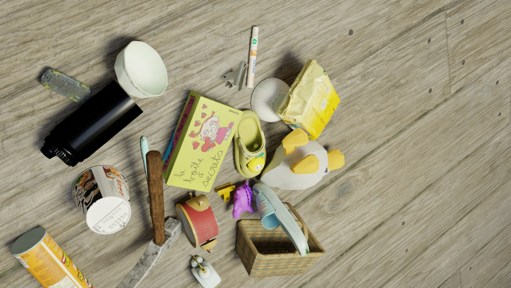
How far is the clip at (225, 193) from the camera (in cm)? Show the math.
Endpoints: (216, 187), (229, 200)
True size ≈ 5.2 cm
Apparent size = √((229 - 216)² + (200 - 187)²) = 18 px
Focal length ≈ 370 px
Depth = focal length × true size / apparent size = 370 × 5.2 / 18 = 106.9 cm
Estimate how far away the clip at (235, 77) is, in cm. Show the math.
Endpoints: (222, 80), (245, 62)
True size ≈ 6.9 cm
Apparent size = √((245 - 222)² + (80 - 62)²) = 29 px
Depth = focal length × true size / apparent size = 370 × 6.9 / 29 = 88.0 cm
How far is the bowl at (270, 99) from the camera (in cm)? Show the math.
Endpoints: (274, 77), (262, 120)
True size ≈ 11.7 cm
Apparent size = √((274 - 262)² + (120 - 77)²) = 45 px
Depth = focal length × true size / apparent size = 370 × 11.7 / 45 = 96.2 cm
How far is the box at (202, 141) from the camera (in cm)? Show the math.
Endpoints: (215, 100), (179, 187)
True size ≈ 22.5 cm
Apparent size = √((215 - 179)² + (187 - 100)²) = 94 px
Depth = focal length × true size / apparent size = 370 × 22.5 / 94 = 88.6 cm
